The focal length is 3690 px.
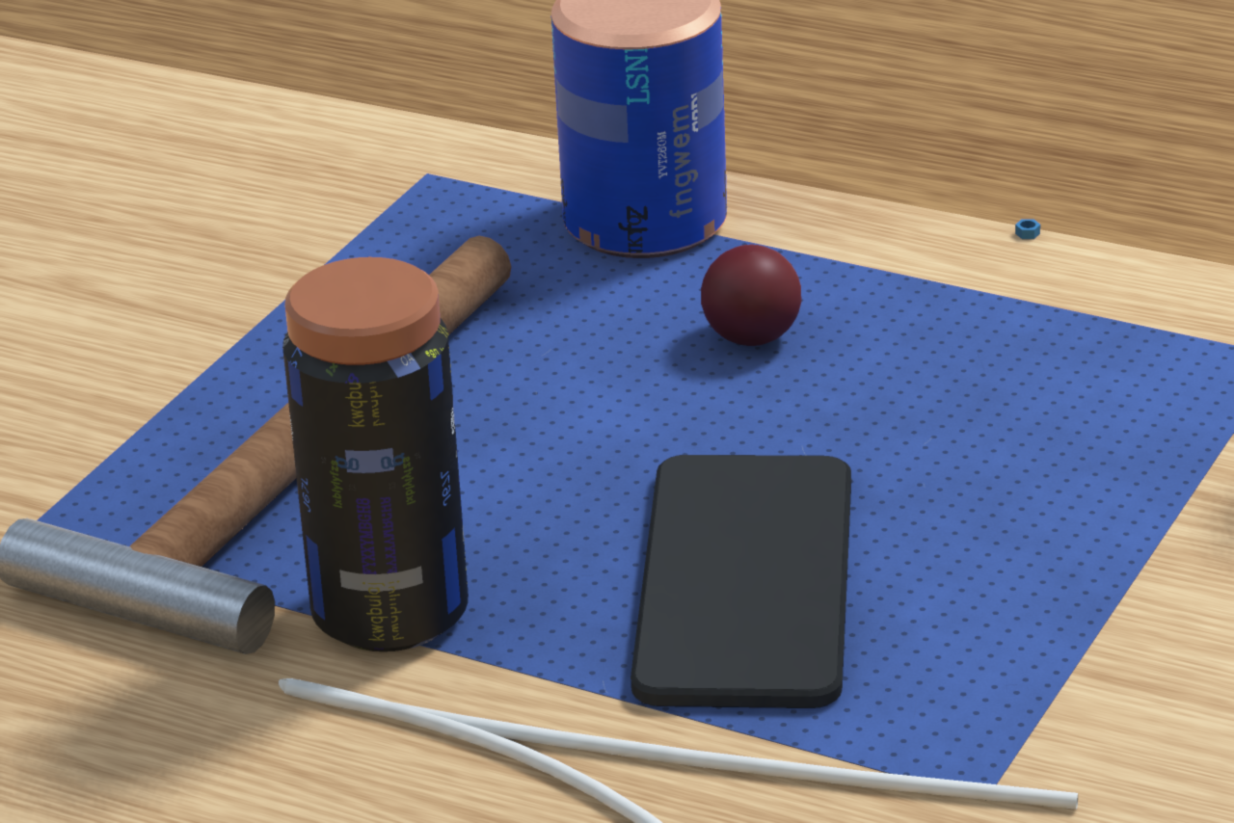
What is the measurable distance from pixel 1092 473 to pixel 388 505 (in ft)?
0.98

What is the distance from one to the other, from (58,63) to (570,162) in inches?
13.04

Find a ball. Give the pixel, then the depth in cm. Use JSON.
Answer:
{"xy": [751, 295], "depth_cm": 153.8}

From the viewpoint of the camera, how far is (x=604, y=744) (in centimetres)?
132.7

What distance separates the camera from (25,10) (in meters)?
3.63

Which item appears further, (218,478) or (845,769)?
(218,478)

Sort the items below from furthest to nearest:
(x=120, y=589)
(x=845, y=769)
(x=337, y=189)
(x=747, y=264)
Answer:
(x=337, y=189) > (x=747, y=264) > (x=120, y=589) > (x=845, y=769)

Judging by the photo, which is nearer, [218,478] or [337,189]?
[218,478]

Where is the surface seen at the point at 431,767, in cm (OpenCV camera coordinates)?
(-6.7, 12.8, 132.7)

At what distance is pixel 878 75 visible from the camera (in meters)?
3.44

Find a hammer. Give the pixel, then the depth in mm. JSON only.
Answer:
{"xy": [208, 517], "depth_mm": 1431}

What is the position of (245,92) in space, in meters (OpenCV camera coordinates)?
(-0.180, -0.155, 1.788)

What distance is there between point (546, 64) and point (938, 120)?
0.39 meters

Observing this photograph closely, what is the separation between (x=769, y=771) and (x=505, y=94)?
7.118 ft

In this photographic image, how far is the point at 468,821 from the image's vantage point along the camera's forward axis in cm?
130.0

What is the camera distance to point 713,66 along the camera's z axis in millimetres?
1601

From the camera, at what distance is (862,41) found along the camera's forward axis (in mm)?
3496

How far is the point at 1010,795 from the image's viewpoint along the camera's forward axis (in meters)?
1.29

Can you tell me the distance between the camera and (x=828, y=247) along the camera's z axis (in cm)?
163.6
